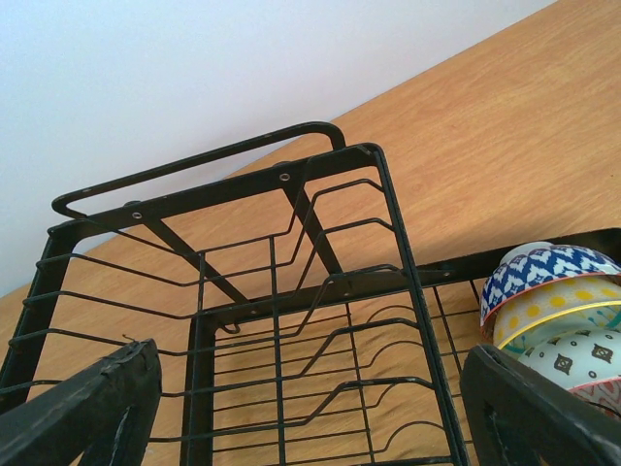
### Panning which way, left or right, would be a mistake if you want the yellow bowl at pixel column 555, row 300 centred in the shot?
left

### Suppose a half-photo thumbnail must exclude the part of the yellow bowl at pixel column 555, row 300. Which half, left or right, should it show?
left

